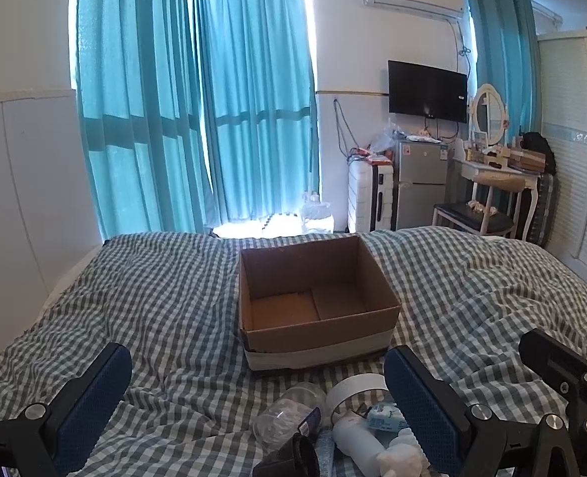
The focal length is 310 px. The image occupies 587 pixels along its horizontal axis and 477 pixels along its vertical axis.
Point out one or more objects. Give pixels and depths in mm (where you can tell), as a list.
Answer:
- clear plastic jar (285, 419)
- empty cardboard box (314, 302): 549 mm
- blue tissue pack (384, 417): 275 mm
- white animal-shaped bottle (374, 452): 233 mm

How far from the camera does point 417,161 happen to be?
6.603 ft

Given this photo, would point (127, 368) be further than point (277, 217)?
No

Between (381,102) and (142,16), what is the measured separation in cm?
179.9

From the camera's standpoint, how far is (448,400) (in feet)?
0.236

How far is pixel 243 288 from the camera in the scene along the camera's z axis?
1.497ft

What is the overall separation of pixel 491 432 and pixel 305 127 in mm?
2552

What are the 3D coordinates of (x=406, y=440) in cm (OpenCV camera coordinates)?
(11.1, 18.1, 22.5)

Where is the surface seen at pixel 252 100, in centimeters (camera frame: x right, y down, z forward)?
(-30.7, -112.9, 231.9)

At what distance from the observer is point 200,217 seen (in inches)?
80.61

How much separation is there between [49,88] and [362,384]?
1.024 m

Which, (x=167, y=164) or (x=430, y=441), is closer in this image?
(x=430, y=441)

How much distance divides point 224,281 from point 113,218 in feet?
2.798

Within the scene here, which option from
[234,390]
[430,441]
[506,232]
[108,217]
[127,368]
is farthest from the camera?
[506,232]

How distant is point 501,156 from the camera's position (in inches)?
82.29

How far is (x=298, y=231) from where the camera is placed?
207.5cm

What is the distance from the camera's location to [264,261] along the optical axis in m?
0.529

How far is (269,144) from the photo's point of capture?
2.459m
